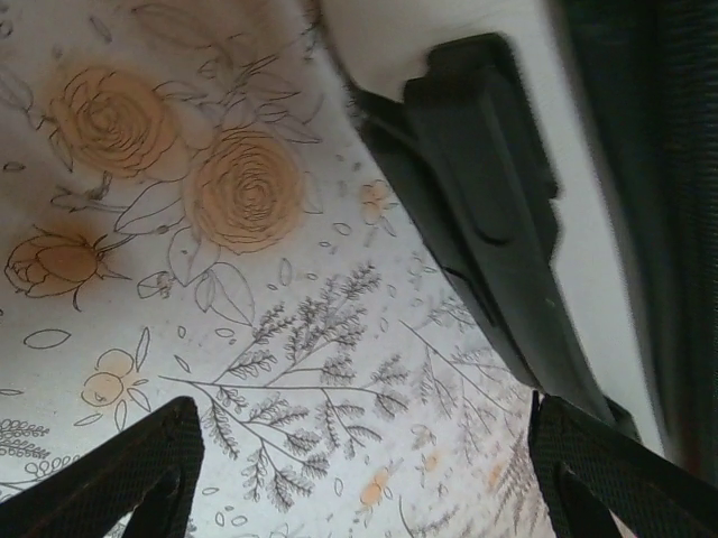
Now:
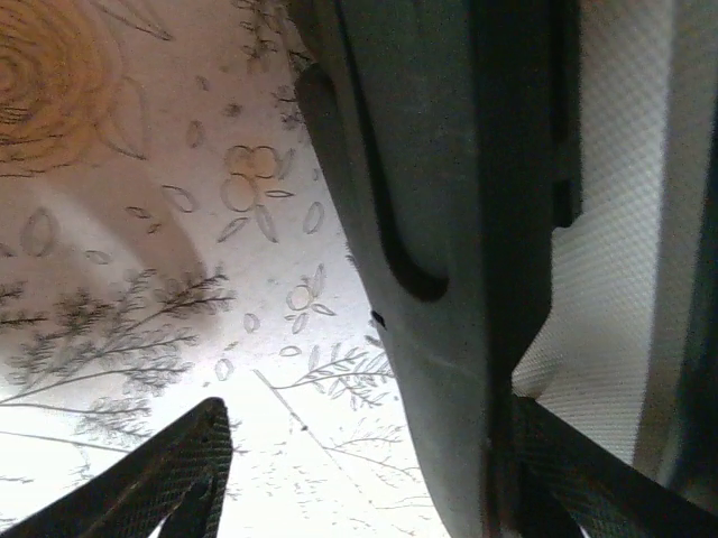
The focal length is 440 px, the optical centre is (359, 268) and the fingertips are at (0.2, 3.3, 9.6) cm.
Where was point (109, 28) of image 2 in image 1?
[293, 148]
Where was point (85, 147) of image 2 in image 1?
[296, 217]
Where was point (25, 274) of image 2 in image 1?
[283, 297]
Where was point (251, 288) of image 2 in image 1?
[387, 269]
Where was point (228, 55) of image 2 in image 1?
[348, 136]
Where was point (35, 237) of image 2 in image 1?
[283, 275]
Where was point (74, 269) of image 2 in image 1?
[303, 287]
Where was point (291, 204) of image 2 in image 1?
[398, 210]
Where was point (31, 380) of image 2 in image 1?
[296, 356]
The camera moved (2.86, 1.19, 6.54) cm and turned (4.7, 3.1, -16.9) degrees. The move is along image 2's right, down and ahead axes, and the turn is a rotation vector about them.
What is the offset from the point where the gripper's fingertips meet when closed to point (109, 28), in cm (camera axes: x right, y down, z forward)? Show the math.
Match in image 1: (293, 148)
Lens distortion: small
With the camera's turn undone = (293, 148) rotated by (-4.7, -3.1, 16.9) degrees = (303, 168)
Parallax in x = 303 - 109 = 194 px
Pixels from centre = 303 - 359 = -56 px
Depth = (focal length * move right - pixels from centre * move ahead) / parallax = (440 * 2.86 - (-56) * 6.54) / 194 = (1258.4 - (-366.24)) / 194 = 1624.64 / 194 = 8.4 cm
Right of the camera ≈ -4.9 cm
Down from the camera ≈ -4.7 cm
Offset = (right, down, depth) - fingertips = (-4.9, -4.7, 8.4) - (0.2, 3.3, 9.6) = (-5.1, -8.0, -1.2) cm
Would closing now pinch that exact spot? no
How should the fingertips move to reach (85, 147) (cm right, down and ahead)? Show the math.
Match in image 1: (296, 217)
Lens distortion: small
With the camera's turn undone = (296, 217) rotated by (-4.7, -3.1, 16.9) degrees = (285, 233)
Parallax in x = 285 - 85 = 200 px
Pixels from centre = 285 - 359 = -74 px
Depth = (focal length * move right - pixels from centre * move ahead) / parallax = (440 * 2.86 - (-74) * 6.54) / 200 = (1258.4 - (-483.96)) / 200 = 1742.36 / 200 = 8.7 cm
Right of the camera = (x - centre x) * depth / focal length = (85 - 359) * 8.7 / 440 = -5.4 cm
Down from the camera = (y - centre y) * depth / focal length = (147 - 268) * 8.7 / 440 = -2.4 cm
Offset = (right, down, depth) - fingertips = (-5.4, -2.4, 8.7) - (0.2, 3.3, 9.6) = (-5.6, -5.7, -0.9) cm
Would closing now pinch that exact spot? no
